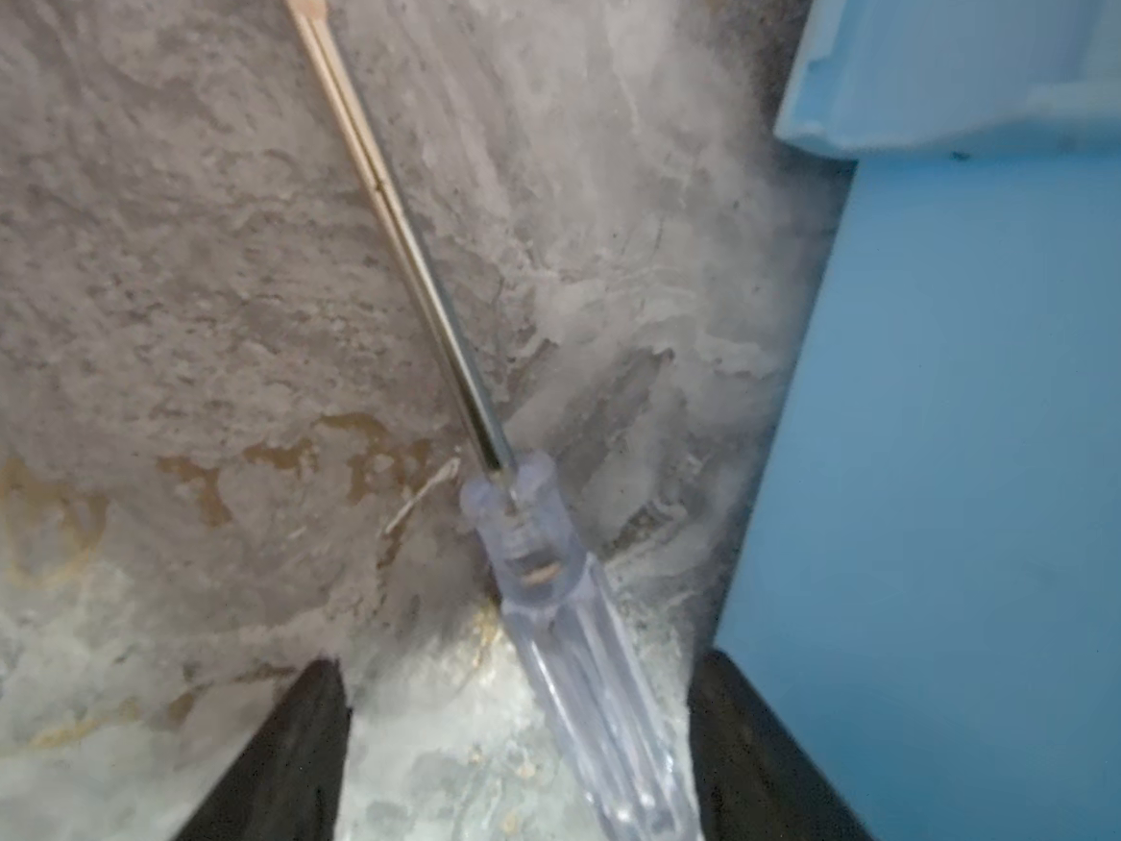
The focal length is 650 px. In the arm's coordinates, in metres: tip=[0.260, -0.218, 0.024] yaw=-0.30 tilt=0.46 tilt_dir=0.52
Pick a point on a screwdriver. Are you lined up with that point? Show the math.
Screwdriver: pixel (563, 625)
Spot straight below the gripper: (481, 641)
Error right in the image ≈ 0.012 m
Error up in the image ≈ 0.005 m
Image right, in the arm's axes = (cos(yaw), sin(yaw)) = (cos(-0.30), sin(-0.30)) = (0.955, -0.296)
Image up, in the arm's axes = (-sin(yaw), cos(yaw)) = (0.296, 0.955)
Move = error right × image right + error up × image up = 0.012 × (0.955, -0.296) + 0.005 × (0.296, 0.955) = (0.013, 0.001) m
Goal = tip + move = (0.260, -0.218) + (0.013, 0.001) = (0.273, -0.217) m
Distance to move = √(0.013² + 0.001²) = 0.013 m
Lined up (within 0.02 m)? 0.013 < 0.02, so yes
